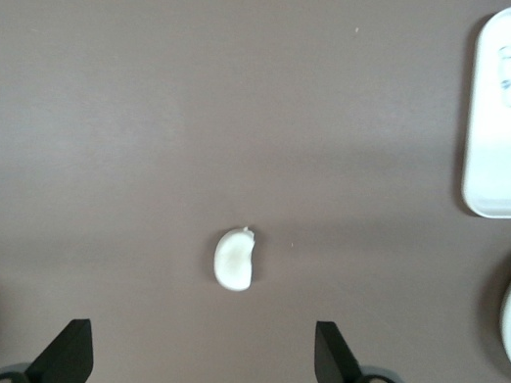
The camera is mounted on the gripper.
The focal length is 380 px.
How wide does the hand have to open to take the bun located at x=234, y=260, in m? Roughly 0.04 m.
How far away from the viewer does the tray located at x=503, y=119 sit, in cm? Roughly 41 cm.
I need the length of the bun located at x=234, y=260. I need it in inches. Roughly 3 in.
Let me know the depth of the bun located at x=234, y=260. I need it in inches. Roughly 16 in.
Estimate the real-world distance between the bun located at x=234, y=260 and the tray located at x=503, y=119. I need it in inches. Roughly 13 in.
